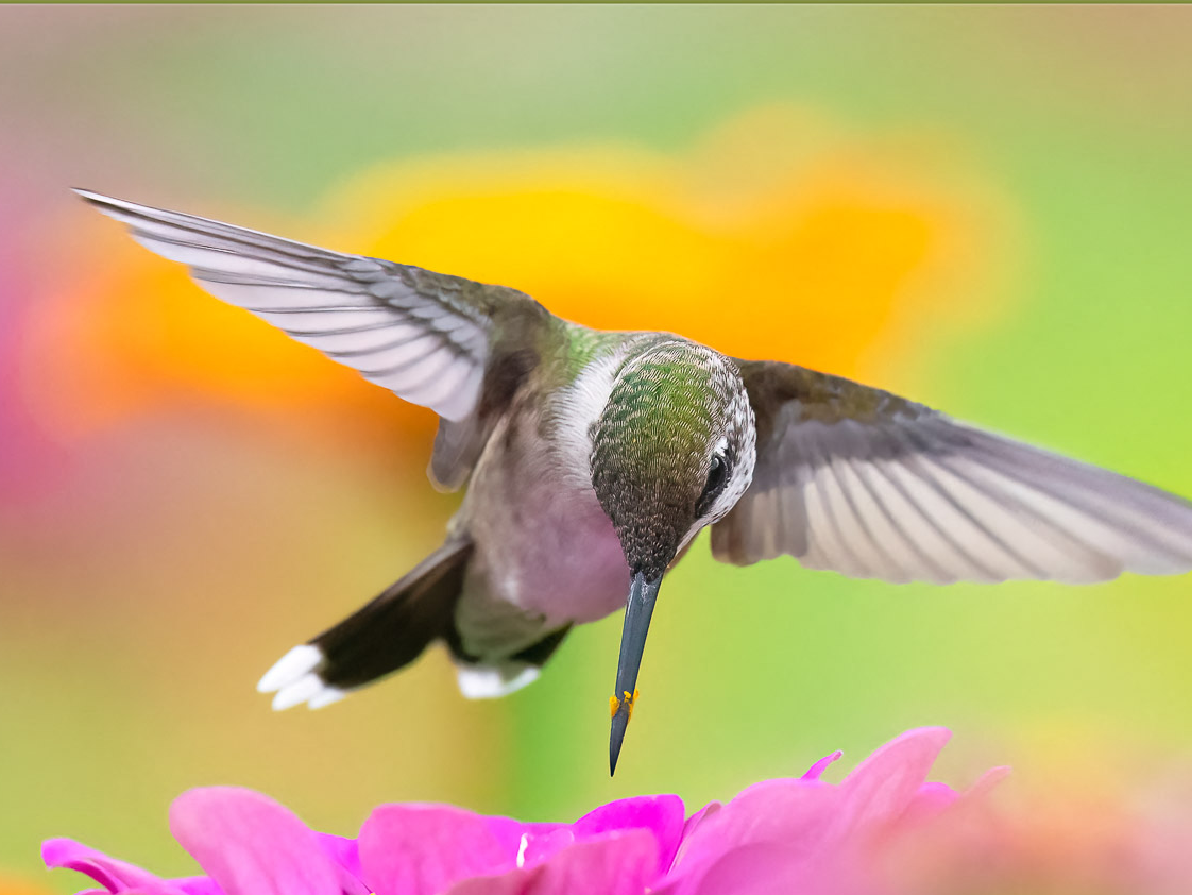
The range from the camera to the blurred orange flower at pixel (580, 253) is 5.9 inches.
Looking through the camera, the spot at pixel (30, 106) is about 6.0 inches away.
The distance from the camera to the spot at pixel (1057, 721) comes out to 5.5 inches.
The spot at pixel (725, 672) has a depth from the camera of 5.8 inches.
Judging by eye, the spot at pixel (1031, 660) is 5.7 inches from the camera.
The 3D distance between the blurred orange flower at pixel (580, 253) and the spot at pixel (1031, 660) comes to 1.9 inches.
